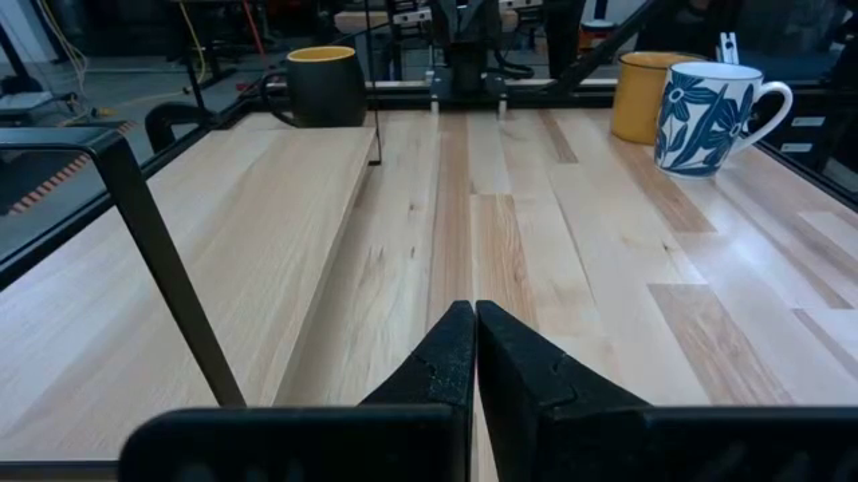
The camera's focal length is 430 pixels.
What's the hand-relative offset to the blue mug in centimeters? Round it.
27 to the right, 5 up and 35 forward
